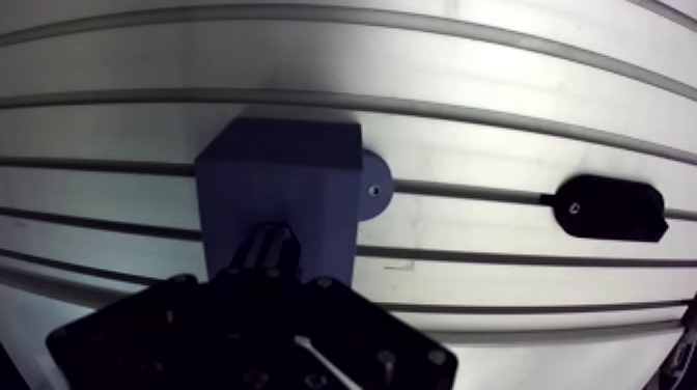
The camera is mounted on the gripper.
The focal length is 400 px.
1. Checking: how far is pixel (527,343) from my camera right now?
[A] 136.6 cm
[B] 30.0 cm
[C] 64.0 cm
B
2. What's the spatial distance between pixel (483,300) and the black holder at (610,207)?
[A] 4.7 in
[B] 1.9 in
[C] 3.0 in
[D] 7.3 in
A
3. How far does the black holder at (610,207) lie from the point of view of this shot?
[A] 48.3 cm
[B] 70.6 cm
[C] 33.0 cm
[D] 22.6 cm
D
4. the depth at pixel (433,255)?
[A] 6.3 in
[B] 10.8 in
B
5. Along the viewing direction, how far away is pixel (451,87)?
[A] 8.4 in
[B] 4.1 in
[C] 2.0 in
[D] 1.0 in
A
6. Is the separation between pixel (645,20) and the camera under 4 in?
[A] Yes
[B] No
B
